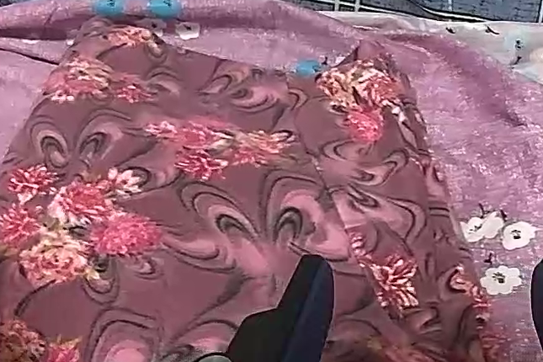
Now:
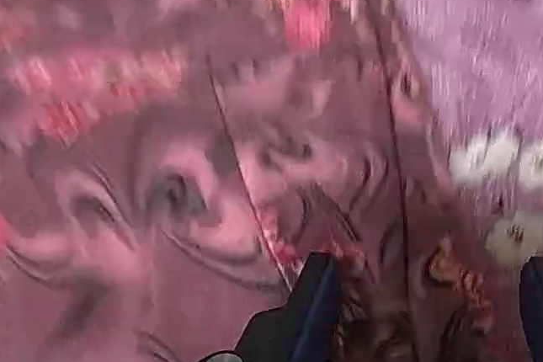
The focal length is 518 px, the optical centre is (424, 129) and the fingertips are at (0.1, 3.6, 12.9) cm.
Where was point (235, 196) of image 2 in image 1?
[335, 224]
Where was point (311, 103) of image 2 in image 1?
[373, 177]
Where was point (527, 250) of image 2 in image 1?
[507, 287]
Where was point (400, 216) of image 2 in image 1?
[433, 249]
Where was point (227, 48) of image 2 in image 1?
[313, 133]
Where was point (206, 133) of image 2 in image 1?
[312, 186]
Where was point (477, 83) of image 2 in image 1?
[476, 179]
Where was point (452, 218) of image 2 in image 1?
[465, 256]
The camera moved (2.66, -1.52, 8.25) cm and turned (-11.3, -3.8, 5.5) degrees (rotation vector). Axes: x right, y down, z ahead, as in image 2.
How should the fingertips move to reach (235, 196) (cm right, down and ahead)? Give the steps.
In image 1: (335, 224)
Lens distortion: small
Without the rotation = (335, 224) rotated by (11.3, 3.8, -5.5) degrees = (376, 127)
Shift in x = 376 - 235 = 141 px
Pixels from centre = 376 - 424 = -48 px
Depth = (focal length * move right - pixels from centre * move ahead) / shift = (518 * 2.66 - (-48) * 8.25) / 141 = (1377.88 - (-396)) / 141 = 1773.88 / 141 = 12.6 cm
Right of the camera ≈ -4.9 cm
Down from the camera ≈ 1.7 cm
From the fingertips = (right, down, depth) - fingertips = (-4.9, 1.7, 12.6) - (0.1, 3.6, 12.9) = (-5.0, -1.9, -0.3) cm
Between the fingers? no
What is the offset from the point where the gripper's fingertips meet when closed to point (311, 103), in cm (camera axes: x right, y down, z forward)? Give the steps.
In image 1: (373, 177)
Lens distortion: small
Without the rotation = (373, 177) rotated by (11.3, 3.8, -5.5) degrees = (407, 78)
Shift in x = 407 - 311 = 96 px
Pixels from centre = 407 - 424 = -17 px
Depth = (focal length * move right - pixels from centre * move ahead) / shift = (518 * 2.66 - (-17) * 8.25) / 96 = (1377.88 - (-140.25)) / 96 = 1518.13 / 96 = 15.8 cm
Right of the camera = (x - centre x) * depth / focal length = (311 - 424) * 15.8 / 518 = -3.4 cm
Down from the camera = (y - centre y) * depth / focal length = (103 - 129) * 15.8 / 518 = -0.8 cm
From the fingertips = (right, down, depth) - fingertips = (-3.4, -0.8, 15.8) - (0.1, 3.6, 12.9) = (-3.5, -4.4, 2.9) cm
Between the fingers? no
